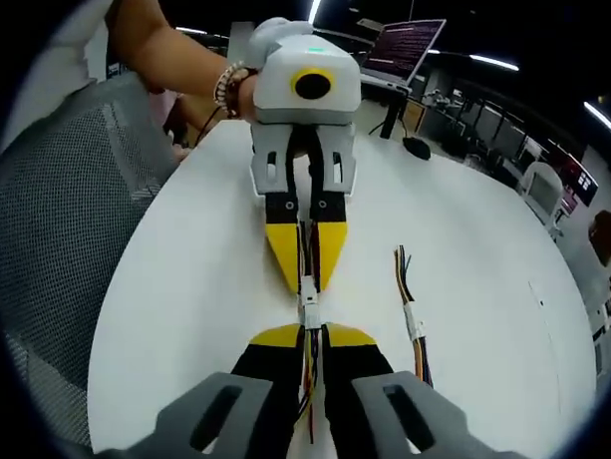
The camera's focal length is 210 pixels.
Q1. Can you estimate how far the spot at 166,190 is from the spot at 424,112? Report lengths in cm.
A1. Approx. 497.2 cm

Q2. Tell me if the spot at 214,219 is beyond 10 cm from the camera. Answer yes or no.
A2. Yes

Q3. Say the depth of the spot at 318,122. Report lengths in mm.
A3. Approx. 149 mm

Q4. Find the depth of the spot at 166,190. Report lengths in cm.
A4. Approx. 22.3 cm

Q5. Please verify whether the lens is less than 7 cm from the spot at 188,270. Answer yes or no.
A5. No

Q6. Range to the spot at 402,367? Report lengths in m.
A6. Approx. 0.120 m

